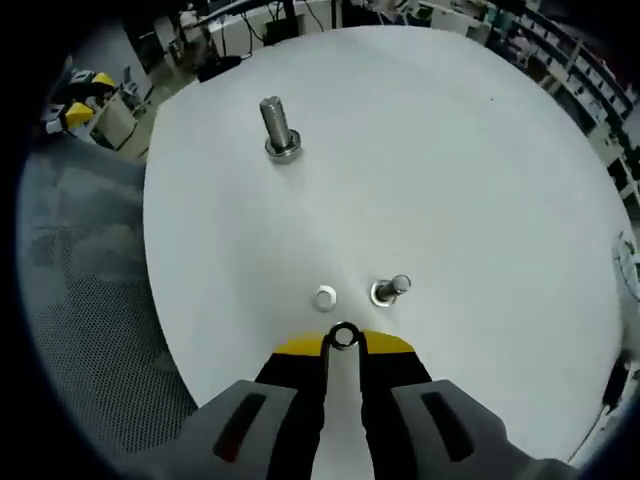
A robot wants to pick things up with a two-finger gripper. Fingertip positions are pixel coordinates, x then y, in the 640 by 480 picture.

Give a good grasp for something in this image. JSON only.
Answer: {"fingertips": [[256, 134], [299, 120]]}

